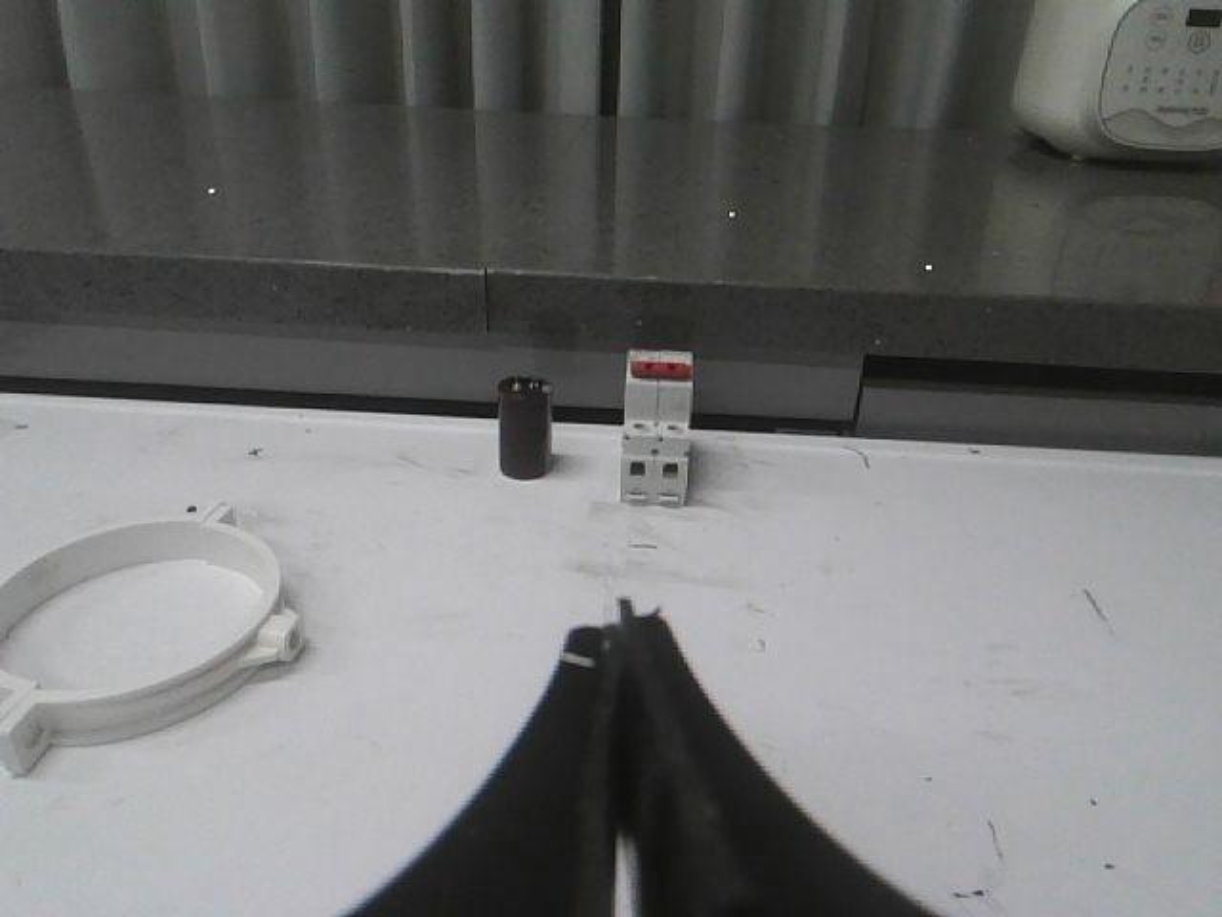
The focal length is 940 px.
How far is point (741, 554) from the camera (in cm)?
46.4
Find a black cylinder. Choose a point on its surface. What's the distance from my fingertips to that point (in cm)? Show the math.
Where the fingertips would meet: pixel (629, 694), depth ≈ 11.7 cm
Black cylinder: pixel (522, 425), depth ≈ 50.8 cm
Forward = object depth - fingertip depth = 50.8 - 11.7 = 39.1 cm
Right of the fingertips ≈ -4.8 cm
Down from the fingertips ≈ -3.8 cm
Straight-line distance = sqrt(forward^2 + right^2 + down^2) = sqrt(39.1^2 + (-4.8)^2 + (-3.8)^2) = 39.6 cm
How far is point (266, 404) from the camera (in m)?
0.609
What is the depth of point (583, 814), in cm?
7.3
